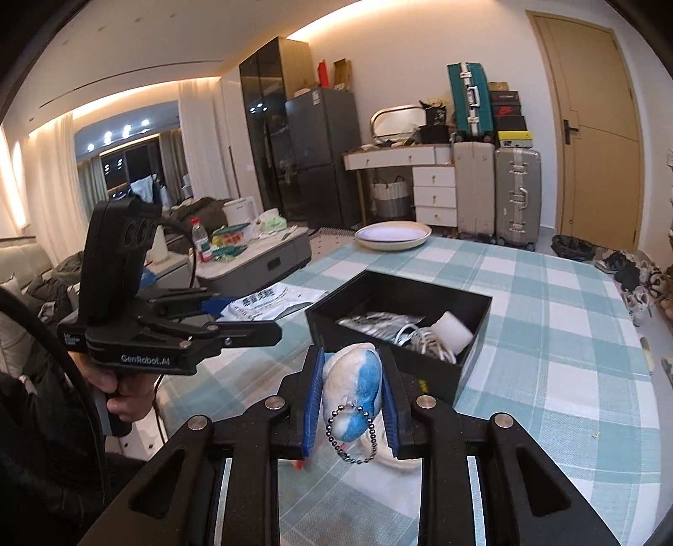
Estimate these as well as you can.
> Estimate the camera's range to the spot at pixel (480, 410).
22 cm
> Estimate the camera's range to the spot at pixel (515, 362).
26 cm
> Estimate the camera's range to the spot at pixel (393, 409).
8 cm
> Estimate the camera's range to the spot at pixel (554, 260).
47 cm
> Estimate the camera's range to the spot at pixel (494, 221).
165 cm
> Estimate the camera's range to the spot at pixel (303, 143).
223 cm
